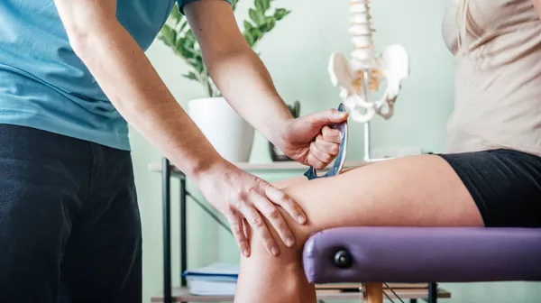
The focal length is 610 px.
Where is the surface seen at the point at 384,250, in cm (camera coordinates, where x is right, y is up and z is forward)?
(14, -12, 74)

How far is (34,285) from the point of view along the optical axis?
83cm

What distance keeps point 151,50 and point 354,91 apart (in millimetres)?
739

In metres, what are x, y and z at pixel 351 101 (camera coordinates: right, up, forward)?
(0.24, 0.15, 1.81)

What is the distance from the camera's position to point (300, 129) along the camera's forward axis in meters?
0.89

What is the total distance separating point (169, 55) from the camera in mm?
2111

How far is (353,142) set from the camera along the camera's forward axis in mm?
2057

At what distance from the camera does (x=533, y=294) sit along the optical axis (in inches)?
77.0

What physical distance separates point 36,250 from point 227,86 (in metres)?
0.40

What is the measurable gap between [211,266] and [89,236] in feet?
2.84

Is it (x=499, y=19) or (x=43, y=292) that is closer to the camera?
(x=43, y=292)

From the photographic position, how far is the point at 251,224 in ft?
2.40

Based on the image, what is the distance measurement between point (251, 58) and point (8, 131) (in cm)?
40

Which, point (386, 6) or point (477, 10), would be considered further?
point (386, 6)

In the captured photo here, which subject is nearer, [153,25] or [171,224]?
[153,25]

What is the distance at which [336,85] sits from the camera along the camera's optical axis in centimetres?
176

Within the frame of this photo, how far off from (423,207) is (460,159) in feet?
0.36

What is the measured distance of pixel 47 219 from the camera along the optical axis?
0.84 m

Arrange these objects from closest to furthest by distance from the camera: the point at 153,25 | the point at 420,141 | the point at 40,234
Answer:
the point at 40,234, the point at 153,25, the point at 420,141

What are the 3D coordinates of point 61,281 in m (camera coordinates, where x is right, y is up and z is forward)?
(-0.34, -0.21, 1.00)

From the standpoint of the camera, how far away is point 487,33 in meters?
1.09

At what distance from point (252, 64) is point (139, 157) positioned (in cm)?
118

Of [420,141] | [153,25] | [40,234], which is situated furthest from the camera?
[420,141]
